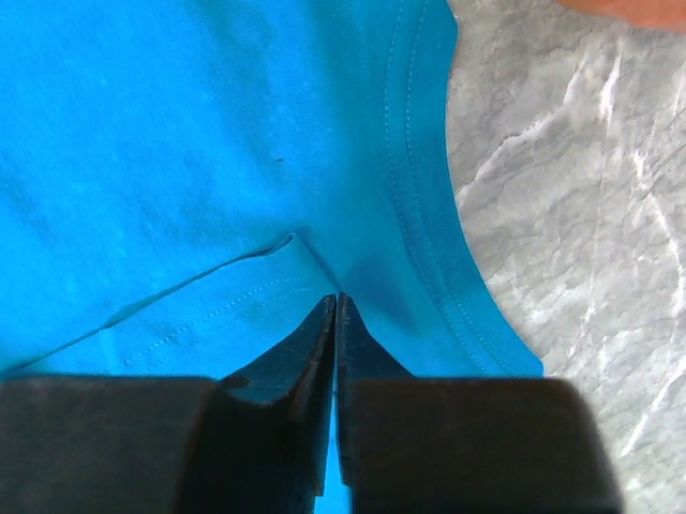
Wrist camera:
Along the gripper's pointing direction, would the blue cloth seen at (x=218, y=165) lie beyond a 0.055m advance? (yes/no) no
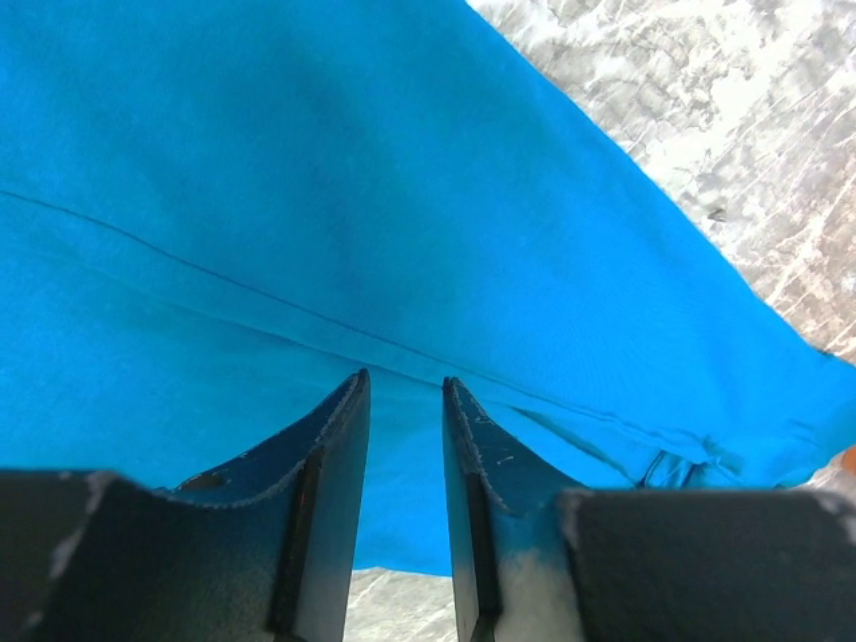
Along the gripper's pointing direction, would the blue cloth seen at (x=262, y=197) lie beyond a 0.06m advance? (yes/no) no
